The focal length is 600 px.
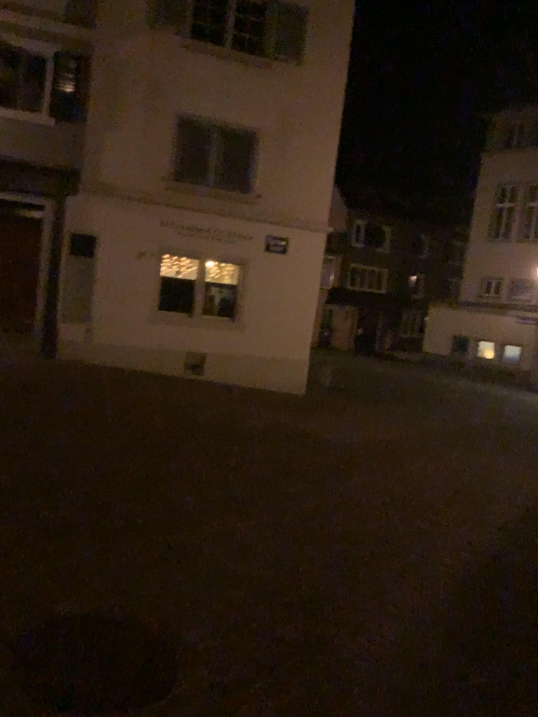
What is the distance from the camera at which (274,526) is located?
15.3 feet

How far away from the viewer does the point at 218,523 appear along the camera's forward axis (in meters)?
4.50

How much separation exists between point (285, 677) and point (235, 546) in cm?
142

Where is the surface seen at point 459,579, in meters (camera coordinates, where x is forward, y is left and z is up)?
(4.37, -1.40, -1.67)

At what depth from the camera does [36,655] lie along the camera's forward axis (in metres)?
2.59

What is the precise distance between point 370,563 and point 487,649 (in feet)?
3.56

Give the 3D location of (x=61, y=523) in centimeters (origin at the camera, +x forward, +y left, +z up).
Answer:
(395, 136, -114)

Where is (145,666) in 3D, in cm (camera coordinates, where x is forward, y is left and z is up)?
(266, 54, -140)

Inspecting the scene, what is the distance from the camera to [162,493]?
4879 mm

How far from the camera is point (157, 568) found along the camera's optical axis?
11.8ft

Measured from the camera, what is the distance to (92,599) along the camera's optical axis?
10.2 ft

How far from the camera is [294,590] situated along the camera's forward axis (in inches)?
145

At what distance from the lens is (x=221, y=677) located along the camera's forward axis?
8.86 ft

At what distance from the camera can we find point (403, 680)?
2.99 m
